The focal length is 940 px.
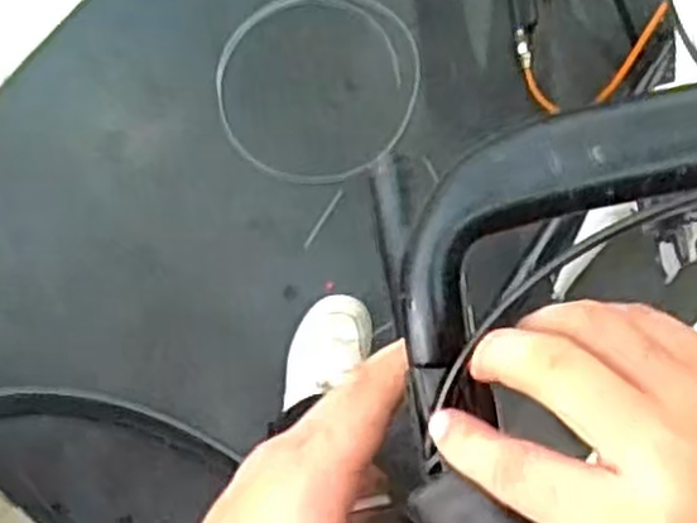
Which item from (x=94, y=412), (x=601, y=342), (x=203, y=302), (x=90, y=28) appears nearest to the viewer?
(x=601, y=342)

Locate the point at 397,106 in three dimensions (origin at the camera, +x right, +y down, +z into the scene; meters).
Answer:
(0.076, -0.241, 1.467)

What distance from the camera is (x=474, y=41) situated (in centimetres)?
148.0

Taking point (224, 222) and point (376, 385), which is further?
point (224, 222)

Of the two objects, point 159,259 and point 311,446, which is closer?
point 311,446

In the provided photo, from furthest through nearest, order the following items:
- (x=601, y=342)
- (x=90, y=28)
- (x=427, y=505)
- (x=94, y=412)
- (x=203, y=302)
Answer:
(x=90, y=28) → (x=203, y=302) → (x=94, y=412) → (x=427, y=505) → (x=601, y=342)

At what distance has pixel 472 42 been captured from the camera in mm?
1481

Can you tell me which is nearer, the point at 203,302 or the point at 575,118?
the point at 575,118

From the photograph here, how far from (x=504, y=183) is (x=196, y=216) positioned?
114.5cm

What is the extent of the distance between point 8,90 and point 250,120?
0.410 m

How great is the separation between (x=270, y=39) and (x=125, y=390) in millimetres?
584

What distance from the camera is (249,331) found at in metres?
1.329

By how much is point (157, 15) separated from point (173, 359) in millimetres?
594

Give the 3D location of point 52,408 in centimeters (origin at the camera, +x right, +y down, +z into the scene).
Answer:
(-37.1, 18.5, 118.4)

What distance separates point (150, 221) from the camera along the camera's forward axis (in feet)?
4.747

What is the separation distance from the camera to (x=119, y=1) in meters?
1.589

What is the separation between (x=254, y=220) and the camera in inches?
56.11

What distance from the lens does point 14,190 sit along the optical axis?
1.494 metres

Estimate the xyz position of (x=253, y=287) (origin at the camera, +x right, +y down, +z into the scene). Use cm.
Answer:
(-13.8, 3.8, 136.6)

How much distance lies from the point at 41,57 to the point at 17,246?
12.99 inches

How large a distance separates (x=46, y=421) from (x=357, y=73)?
69.8 centimetres

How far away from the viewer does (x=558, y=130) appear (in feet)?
1.104

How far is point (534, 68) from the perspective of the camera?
1.475 m
